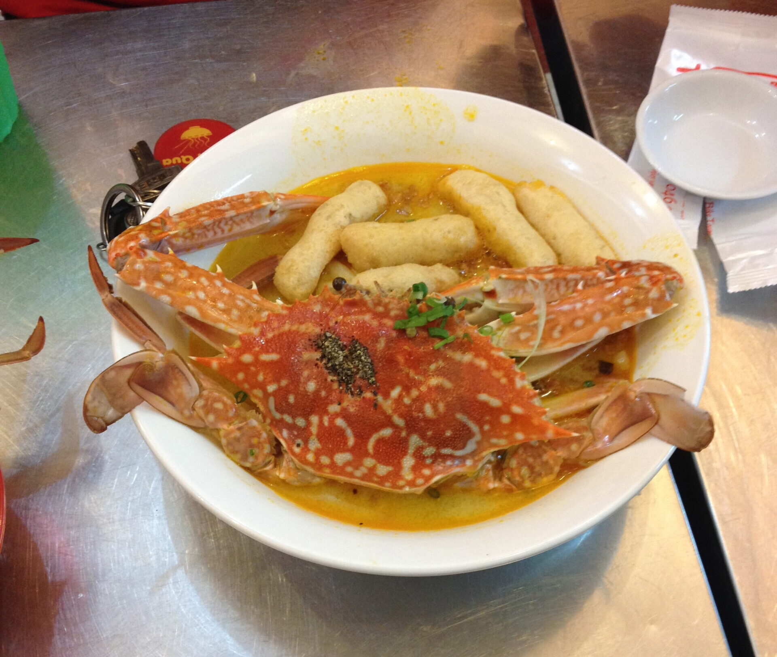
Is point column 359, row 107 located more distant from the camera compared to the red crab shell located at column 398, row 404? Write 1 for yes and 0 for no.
1
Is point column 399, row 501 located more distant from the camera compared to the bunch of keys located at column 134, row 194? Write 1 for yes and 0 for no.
0
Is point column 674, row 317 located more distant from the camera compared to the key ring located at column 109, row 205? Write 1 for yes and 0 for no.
0
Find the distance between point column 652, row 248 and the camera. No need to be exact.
30 centimeters
